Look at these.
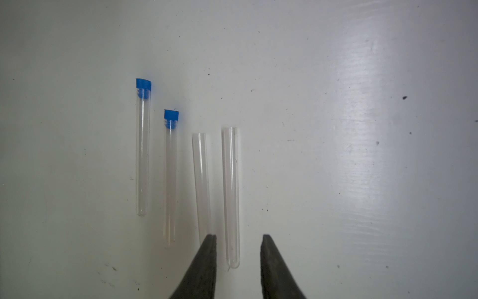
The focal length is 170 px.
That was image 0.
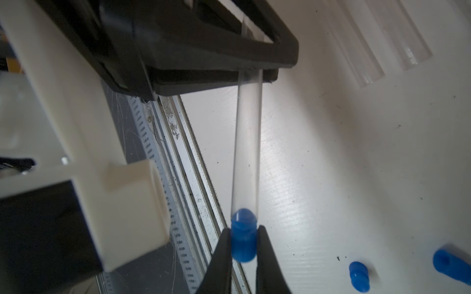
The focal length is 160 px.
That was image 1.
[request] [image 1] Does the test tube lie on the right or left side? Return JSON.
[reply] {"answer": "right"}
